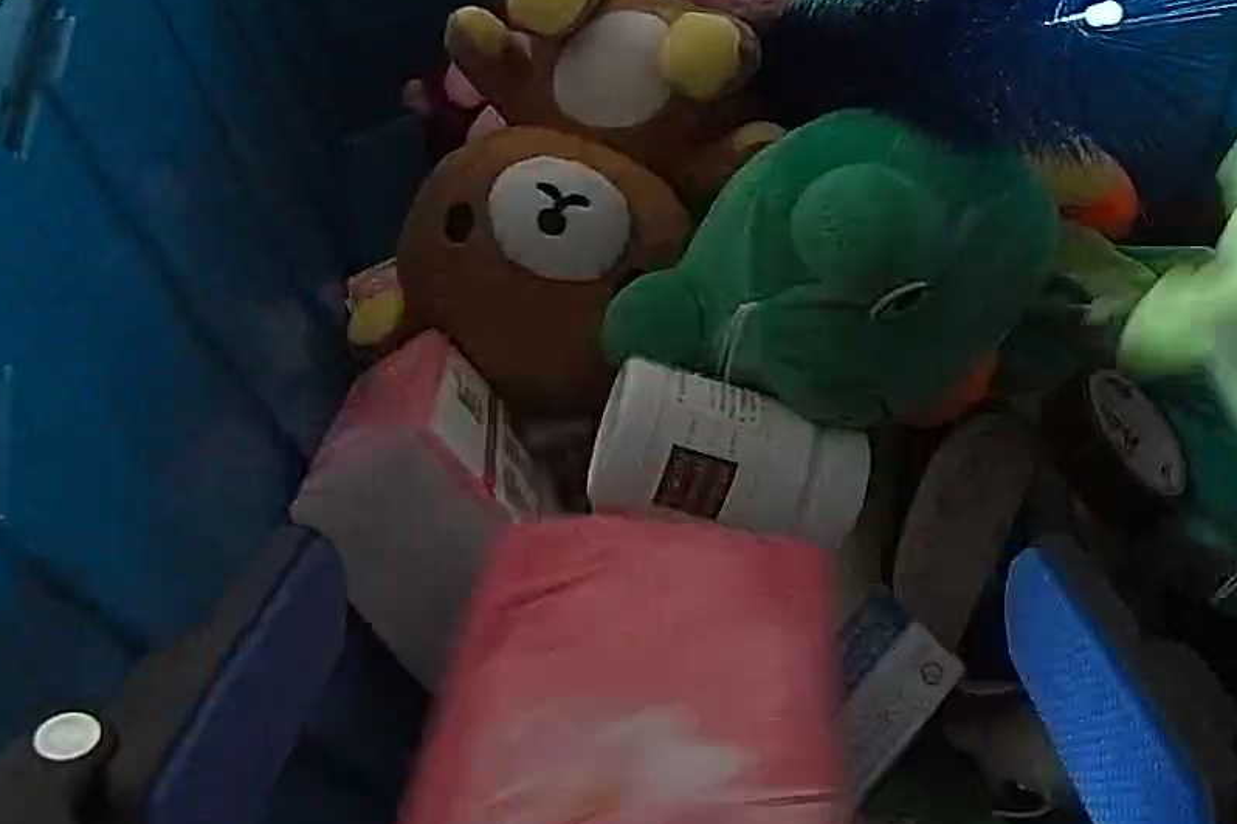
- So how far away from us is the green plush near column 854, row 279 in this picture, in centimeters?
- It's roughly 23.4 cm from the lens.
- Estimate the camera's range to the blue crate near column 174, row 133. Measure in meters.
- 0.242 m from the camera.
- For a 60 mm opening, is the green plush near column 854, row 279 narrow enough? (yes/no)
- No.
